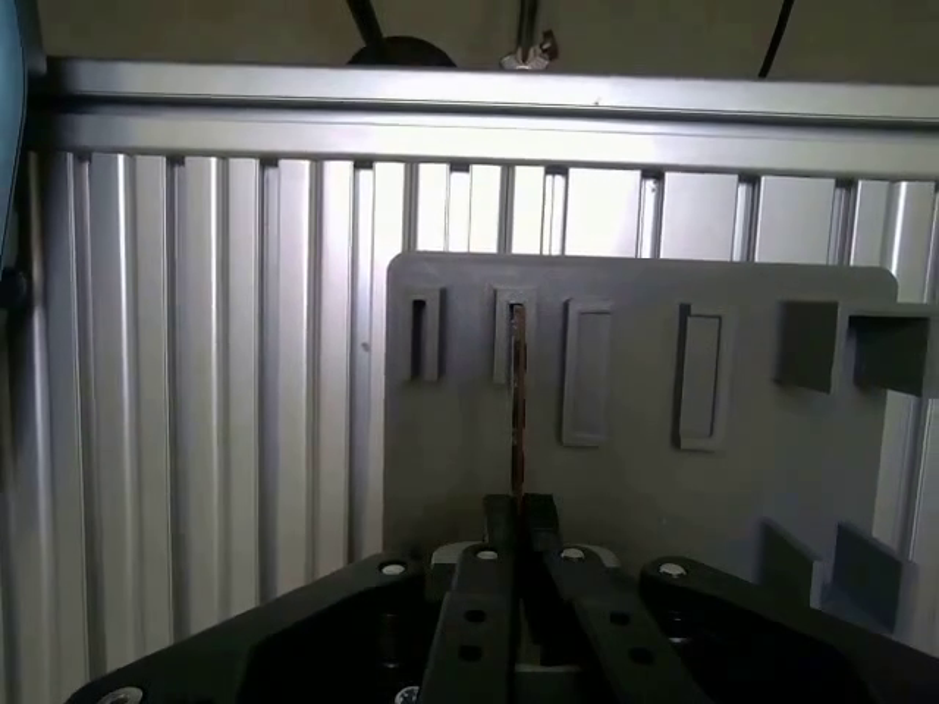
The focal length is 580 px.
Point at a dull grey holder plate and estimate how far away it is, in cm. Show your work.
Location: (702, 407)
Opposite edges: (386, 406), (883, 425)
Span in the image = √((883 - 386)² + (425 - 406)²) = 497 px
Actual span ≈ 20.5 cm
Distance from the camera = focal length × actual span / span in the image = 580 × 20.5 / 497 = 23.9 cm
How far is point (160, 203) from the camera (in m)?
0.243
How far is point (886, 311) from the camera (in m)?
0.194
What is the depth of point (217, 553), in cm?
25.7
